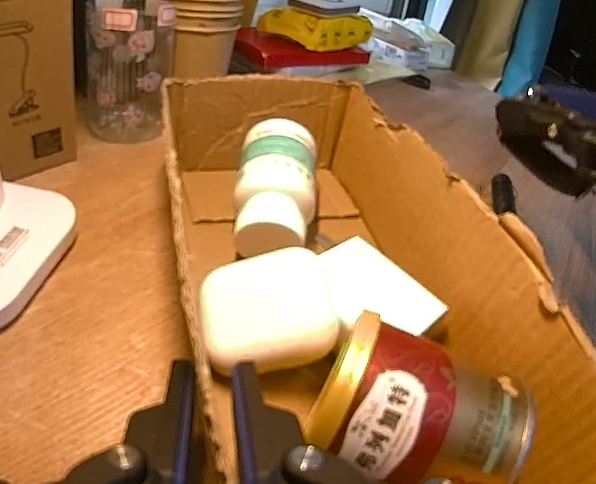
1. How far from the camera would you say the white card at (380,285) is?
18.0 centimetres
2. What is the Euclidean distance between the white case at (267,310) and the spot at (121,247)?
9.7 centimetres
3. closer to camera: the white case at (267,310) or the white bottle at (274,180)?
the white case
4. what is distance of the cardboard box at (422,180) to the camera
21.0 centimetres
